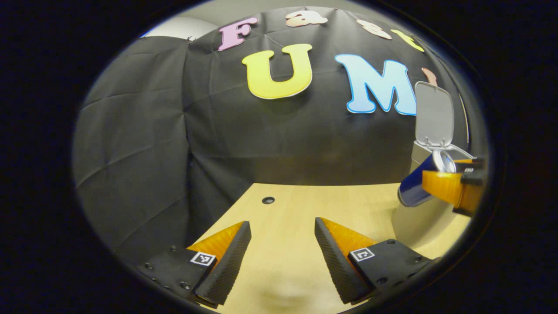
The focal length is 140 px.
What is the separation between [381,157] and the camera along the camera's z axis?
1.576ft

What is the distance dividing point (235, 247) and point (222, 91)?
0.753 m

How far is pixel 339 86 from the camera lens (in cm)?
45.0

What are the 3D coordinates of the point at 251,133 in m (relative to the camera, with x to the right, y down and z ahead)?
(-0.126, -0.142, 0.620)

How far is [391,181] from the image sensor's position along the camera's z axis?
475 millimetres

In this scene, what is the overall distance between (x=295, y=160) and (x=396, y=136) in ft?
1.542

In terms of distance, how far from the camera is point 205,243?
0.275 ft

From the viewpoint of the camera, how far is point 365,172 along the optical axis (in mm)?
530

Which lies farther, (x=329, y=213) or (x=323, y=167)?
(x=323, y=167)

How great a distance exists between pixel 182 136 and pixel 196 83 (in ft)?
1.315

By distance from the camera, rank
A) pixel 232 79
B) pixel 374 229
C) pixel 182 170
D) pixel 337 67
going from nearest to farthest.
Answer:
pixel 374 229 → pixel 337 67 → pixel 232 79 → pixel 182 170

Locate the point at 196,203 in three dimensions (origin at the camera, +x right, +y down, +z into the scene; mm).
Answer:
(-572, 333, 802)

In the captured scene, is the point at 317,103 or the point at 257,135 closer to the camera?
the point at 317,103

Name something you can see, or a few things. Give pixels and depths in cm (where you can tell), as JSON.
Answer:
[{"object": "bin", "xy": [418, 227]}, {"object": "blue can", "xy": [413, 185]}, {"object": "raised lid", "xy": [433, 113]}, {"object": "wooden table", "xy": [296, 209], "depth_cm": 49.5}]

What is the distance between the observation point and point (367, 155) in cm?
50.2

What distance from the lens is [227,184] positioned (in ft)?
2.483

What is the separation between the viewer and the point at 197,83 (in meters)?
0.629

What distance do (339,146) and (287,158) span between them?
0.228 m
